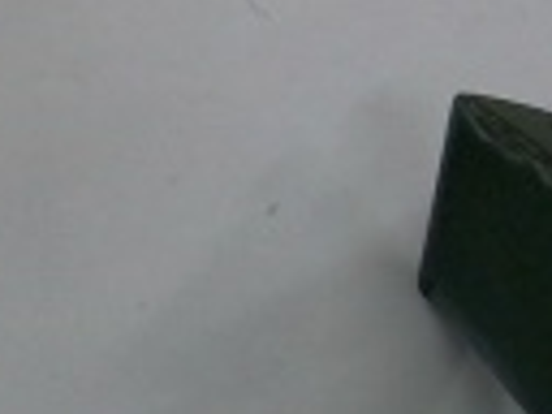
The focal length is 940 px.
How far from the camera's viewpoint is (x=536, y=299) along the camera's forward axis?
3.47 inches

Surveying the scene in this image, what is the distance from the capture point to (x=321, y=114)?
0.121 m

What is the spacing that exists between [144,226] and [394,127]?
34 mm

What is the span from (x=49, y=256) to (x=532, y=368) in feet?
0.164

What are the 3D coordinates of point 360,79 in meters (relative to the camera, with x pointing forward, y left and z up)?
(0.125, -0.010, 0.016)

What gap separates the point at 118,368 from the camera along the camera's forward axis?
0.336ft

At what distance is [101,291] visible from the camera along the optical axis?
0.105m

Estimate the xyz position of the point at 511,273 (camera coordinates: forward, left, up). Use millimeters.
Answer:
(91, -20, -6)

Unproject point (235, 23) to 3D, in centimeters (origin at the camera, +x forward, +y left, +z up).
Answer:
(12.4, 0.6, 2.4)

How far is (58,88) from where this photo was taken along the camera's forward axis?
0.375ft

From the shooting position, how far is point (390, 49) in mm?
128

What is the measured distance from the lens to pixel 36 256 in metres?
0.105

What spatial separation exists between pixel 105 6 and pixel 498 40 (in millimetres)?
51

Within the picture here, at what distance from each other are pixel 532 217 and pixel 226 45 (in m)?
0.051

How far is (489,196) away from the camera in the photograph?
90mm

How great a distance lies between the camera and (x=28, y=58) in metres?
0.115

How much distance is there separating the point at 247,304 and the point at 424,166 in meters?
0.029

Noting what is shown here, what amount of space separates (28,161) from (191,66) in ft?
0.081
